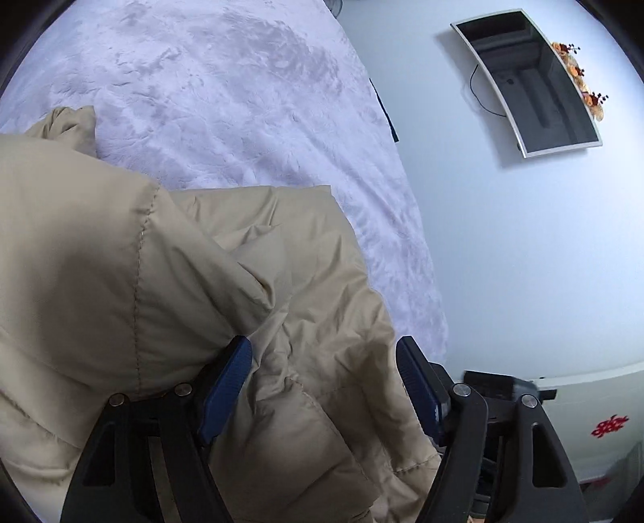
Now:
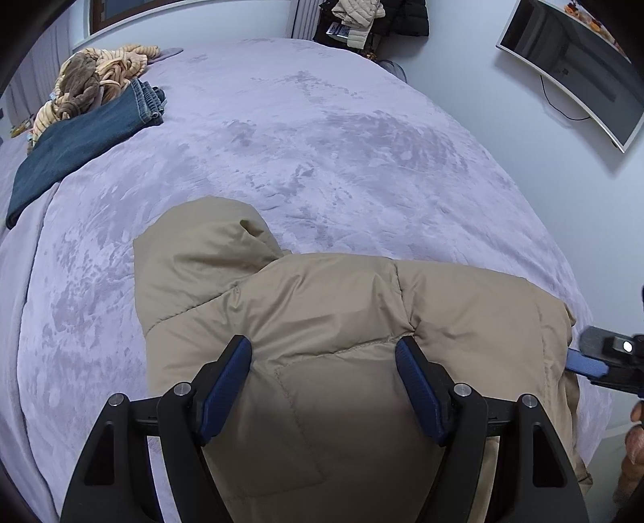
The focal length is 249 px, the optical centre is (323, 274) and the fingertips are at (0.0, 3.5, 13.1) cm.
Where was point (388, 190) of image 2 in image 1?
[244, 87]
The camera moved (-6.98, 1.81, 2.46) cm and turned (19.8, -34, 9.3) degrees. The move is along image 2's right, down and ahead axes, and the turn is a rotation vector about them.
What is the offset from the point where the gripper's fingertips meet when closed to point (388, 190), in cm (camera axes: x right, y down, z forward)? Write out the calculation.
Match in image 1: (244, 87)
Lens distortion: too large to triangulate
Depth by eye ≈ 30.9 cm
Right of the camera ≈ 8.6 cm
Down from the camera ≈ -11.1 cm
Offset = (right, down, depth) - fingertips = (8.6, -11.1, 30.9) - (0.0, 3.5, 13.1) = (8.6, -14.6, 17.8) cm
Between the fingers? no
